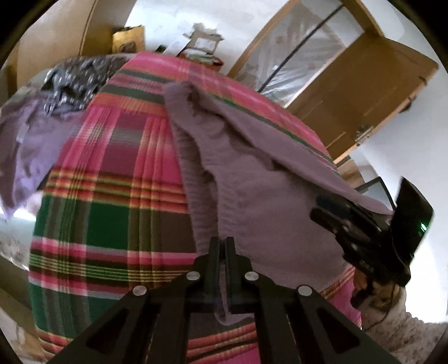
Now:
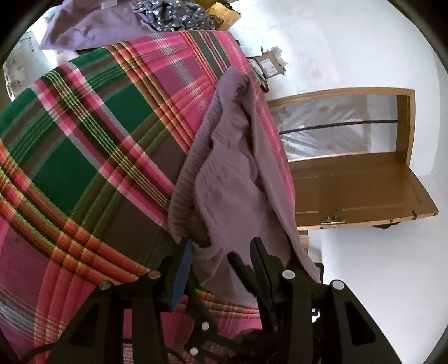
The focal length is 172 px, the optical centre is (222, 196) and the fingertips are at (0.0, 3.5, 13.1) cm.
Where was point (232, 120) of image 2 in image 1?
[208, 133]
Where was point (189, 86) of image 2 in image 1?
[143, 144]
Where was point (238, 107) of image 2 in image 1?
[204, 114]
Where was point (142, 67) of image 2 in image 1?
[86, 176]
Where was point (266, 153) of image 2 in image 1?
[263, 133]
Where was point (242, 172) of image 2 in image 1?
[256, 174]
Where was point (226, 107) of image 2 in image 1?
[192, 127]
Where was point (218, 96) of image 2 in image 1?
[175, 124]
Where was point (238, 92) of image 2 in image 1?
[192, 101]
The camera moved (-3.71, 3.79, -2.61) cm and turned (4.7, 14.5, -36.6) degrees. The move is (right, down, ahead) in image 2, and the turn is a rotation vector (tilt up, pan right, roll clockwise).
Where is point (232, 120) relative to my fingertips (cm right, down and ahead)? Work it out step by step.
In image 1: (208, 133)
Lens distortion: small
With the camera's turn undone = (208, 133) rotated by (-4.7, -14.5, 36.6) degrees = (203, 137)
Shift in x = 203 - 232 = -29 px
Pixels from centre = 203 - 222 = -19 px
Depth = (focal length · move right - pixels from centre · move ahead) / shift = (172 · (-3.71) - (-19) · (-2.61)) / (-29) = (-638.12 - 49.59) / (-29) = -687.71 / (-29) = 23.7 cm
Right of the camera ≈ 1.6 cm
Down from the camera ≈ -11.4 cm
From the fingertips = (right, down, depth) - fingertips = (1.6, -11.4, 23.7) - (0.0, 3.5, 13.1) = (1.6, -14.9, 10.6) cm
Between the fingers? no
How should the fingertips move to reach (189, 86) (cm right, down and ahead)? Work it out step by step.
In image 1: (143, 144)
Lens distortion: large, but it has little effect on this depth
With the camera's turn undone = (143, 144) rotated by (-4.7, -14.5, 36.6) degrees = (140, 99)
Shift in x = 140 - 189 = -49 px
Pixels from centre = 140 - 222 = -82 px
Depth = (focal length · move right - pixels from centre · move ahead) / shift = (172 · (-3.71) - (-82) · (-2.61)) / (-49) = (-638.12 - 214.02) / (-49) = -852.14 / (-49) = 17.4 cm
Right of the camera ≈ -3.9 cm
Down from the camera ≈ -13.3 cm
From the fingertips = (right, down, depth) - fingertips = (-3.9, -13.3, 17.4) - (0.0, 3.5, 13.1) = (-3.9, -16.8, 4.3) cm
Between the fingers? no
